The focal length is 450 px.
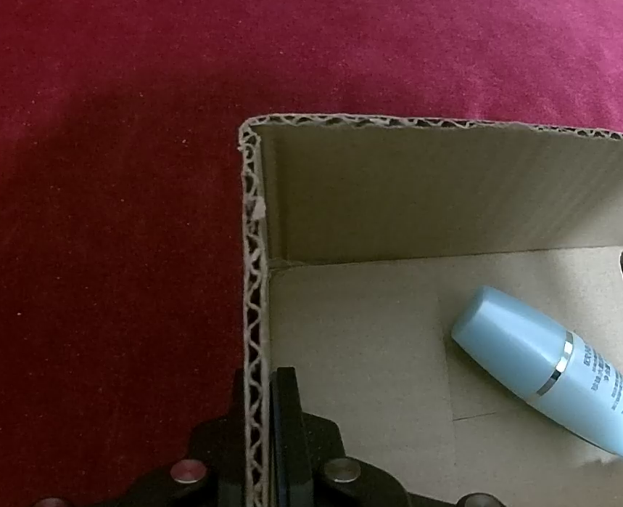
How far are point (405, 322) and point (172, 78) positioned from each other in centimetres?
14.2

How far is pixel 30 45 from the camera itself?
195mm

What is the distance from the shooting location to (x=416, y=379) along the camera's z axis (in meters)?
0.133

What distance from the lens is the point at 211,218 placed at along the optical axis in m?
0.152

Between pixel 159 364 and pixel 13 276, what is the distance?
2.70 inches

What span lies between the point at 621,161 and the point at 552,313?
6.3cm

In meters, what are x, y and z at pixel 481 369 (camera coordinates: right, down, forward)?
(0.057, 0.037, 0.135)

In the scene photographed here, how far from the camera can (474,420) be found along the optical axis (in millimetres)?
129

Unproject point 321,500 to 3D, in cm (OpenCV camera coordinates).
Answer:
(0.3, 4.6, 7.4)

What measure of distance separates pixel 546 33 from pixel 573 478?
23.5 cm

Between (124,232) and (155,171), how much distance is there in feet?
0.091

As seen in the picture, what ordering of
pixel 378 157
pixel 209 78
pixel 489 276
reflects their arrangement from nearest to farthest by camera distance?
pixel 378 157
pixel 489 276
pixel 209 78

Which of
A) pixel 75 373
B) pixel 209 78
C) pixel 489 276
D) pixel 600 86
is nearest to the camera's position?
pixel 75 373

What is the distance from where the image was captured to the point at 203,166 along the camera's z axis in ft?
0.530

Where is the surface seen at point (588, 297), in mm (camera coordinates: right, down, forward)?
(109, 16, 149)

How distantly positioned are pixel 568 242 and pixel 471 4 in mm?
158

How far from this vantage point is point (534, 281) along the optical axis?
14.9 centimetres

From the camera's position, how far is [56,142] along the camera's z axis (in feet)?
0.539

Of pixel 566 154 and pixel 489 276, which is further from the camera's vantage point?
pixel 489 276

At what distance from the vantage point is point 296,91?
0.593ft

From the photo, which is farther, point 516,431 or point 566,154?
point 516,431

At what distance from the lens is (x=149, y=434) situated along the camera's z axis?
0.394 ft

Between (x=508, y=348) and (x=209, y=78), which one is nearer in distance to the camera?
(x=508, y=348)
